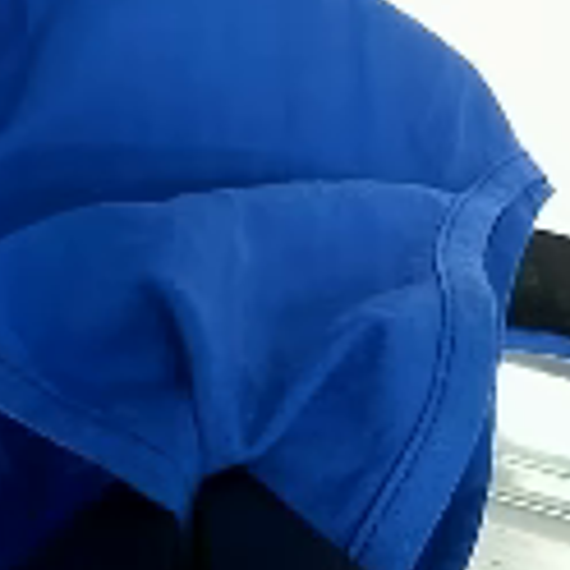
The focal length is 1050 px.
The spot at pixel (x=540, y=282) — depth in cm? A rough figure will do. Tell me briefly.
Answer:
About 35 centimeters from the camera.
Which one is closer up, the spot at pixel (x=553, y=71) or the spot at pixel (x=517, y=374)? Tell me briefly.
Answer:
Should be the spot at pixel (x=553, y=71).
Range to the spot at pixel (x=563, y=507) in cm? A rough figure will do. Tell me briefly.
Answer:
It's roughly 38 centimeters from the lens.
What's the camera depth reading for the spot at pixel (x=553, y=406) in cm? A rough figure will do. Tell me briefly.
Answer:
Maybe 37 centimeters.
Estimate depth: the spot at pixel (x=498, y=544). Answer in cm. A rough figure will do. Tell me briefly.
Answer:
Somewhere near 39 centimeters.
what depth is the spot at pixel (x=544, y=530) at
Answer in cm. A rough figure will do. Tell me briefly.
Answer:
The depth is 39 centimeters.
